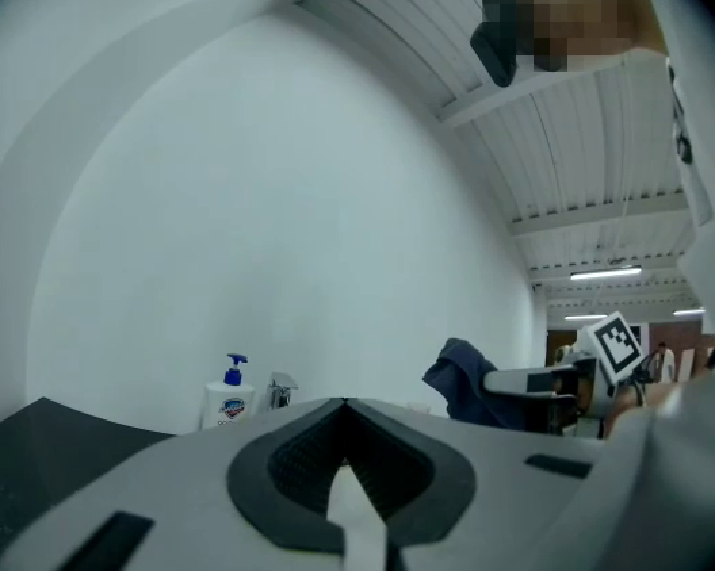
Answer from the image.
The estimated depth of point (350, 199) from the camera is 626 mm.
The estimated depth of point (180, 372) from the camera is 301 mm.
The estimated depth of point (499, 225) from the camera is 1899 mm.
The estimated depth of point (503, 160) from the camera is 1593 mm.
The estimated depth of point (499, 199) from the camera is 2070 mm.
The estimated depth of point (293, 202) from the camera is 501 mm.
